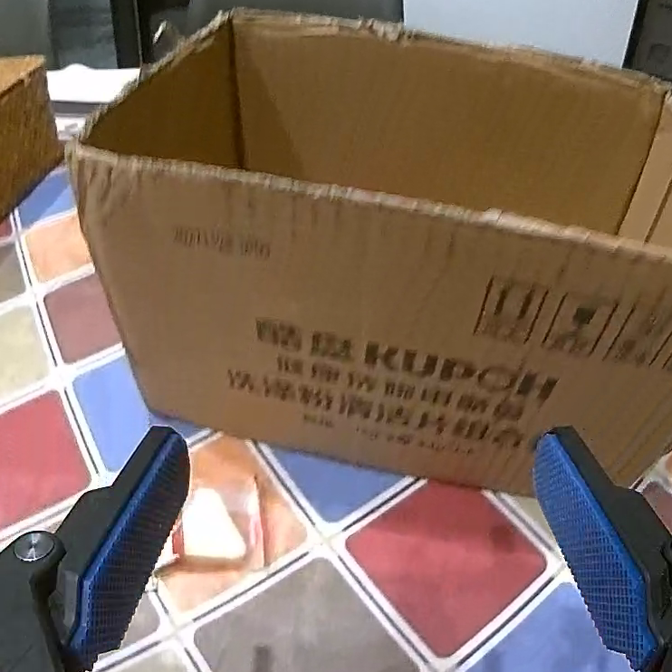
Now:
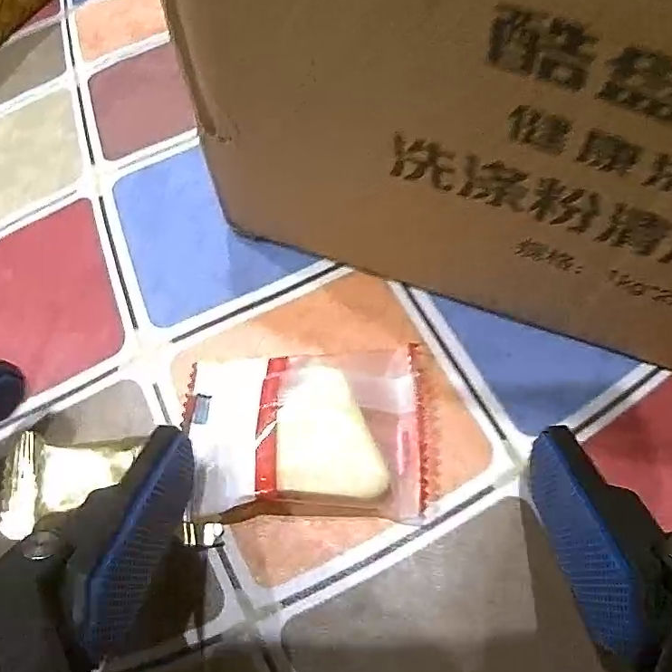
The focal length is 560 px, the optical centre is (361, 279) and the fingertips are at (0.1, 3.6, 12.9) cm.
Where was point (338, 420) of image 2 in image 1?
[217, 518]
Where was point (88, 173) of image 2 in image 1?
[53, 372]
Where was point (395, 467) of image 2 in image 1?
[250, 543]
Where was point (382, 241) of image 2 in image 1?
[235, 418]
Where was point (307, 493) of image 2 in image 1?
[202, 557]
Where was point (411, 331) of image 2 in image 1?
[258, 467]
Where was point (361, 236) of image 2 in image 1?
[223, 416]
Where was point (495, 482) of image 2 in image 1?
[310, 549]
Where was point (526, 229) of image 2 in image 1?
[303, 409]
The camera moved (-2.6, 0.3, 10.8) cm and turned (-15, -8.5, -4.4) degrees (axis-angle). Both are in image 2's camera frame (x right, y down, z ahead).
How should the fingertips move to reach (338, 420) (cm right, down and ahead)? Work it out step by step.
Match in image 1: (217, 518)
Lens distortion: too large to triangulate
Depth by eye ≈ 12.3 cm
Right of the camera = (x − centre x) × depth ÷ focal length = (338 − 361) × 12.3 ÷ 560 = -0.5 cm
Down from the camera = (y − centre y) × depth ÷ focal length = (420 − 279) × 12.3 ÷ 560 = 3.1 cm
From the fingertips = (right, down, depth) − fingertips = (-0.5, 3.1, 12.3) − (0.1, 3.6, 12.9) = (-0.6, -0.5, -0.6) cm
Between the fingers? yes
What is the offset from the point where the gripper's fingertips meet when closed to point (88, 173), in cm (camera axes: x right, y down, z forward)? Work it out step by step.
Match in image 1: (53, 372)
Lens distortion: too large to triangulate
Depth by eye ≈ 18.2 cm
Right of the camera ≈ -9.8 cm
Down from the camera ≈ -3.8 cm
From the fingertips = (right, down, depth) − fingertips = (-9.8, -3.8, 18.2) − (0.1, 3.6, 12.9) = (-9.9, -7.4, 5.3) cm
Between the fingers? no
